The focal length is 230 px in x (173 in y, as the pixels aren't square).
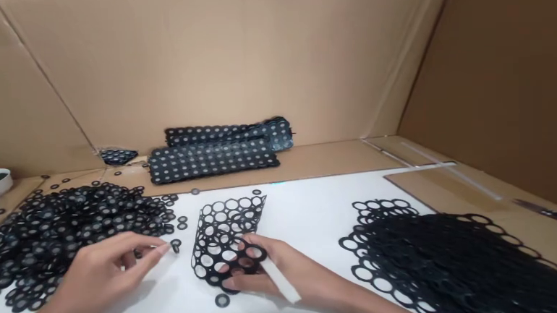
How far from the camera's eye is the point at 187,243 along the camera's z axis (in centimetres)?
33.8

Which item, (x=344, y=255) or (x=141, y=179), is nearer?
(x=344, y=255)

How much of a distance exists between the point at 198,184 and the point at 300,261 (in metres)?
0.306

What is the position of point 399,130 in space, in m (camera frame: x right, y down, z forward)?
(0.311, -0.088, 0.764)

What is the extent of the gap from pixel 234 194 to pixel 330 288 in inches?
10.96

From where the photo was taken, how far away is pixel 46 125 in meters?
0.405

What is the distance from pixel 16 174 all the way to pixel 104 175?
0.252 meters

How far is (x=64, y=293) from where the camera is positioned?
17.1 centimetres

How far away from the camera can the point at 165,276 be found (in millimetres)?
279

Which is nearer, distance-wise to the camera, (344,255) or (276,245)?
(276,245)

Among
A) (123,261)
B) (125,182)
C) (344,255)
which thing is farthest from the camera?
(125,182)

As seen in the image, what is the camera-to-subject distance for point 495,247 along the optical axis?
1.285 ft

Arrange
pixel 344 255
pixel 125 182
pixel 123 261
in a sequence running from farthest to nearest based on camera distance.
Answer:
pixel 125 182 > pixel 344 255 > pixel 123 261

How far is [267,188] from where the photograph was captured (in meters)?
0.499

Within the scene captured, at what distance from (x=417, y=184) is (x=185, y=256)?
1.596 feet

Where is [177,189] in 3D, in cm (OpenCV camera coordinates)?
(-22.1, 9.6, 46.4)

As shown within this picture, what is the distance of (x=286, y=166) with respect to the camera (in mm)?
579

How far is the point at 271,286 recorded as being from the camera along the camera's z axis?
0.795 ft

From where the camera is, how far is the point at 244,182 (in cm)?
50.4

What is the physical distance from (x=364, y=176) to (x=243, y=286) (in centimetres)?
41.2

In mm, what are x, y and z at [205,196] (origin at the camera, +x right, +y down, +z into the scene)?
(-152, 112, 455)

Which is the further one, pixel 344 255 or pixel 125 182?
pixel 125 182

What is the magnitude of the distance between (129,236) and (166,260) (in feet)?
0.332
